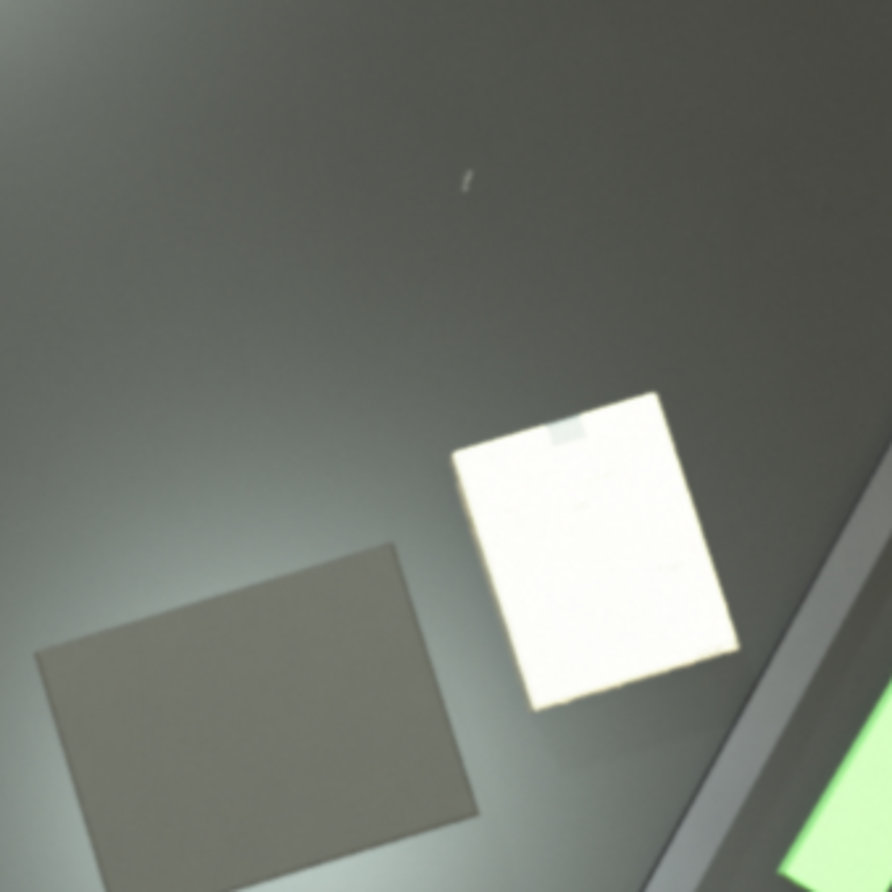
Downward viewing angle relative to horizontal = 78°
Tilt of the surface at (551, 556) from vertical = 90°
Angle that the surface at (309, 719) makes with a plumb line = 90°
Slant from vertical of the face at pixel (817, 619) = 89°
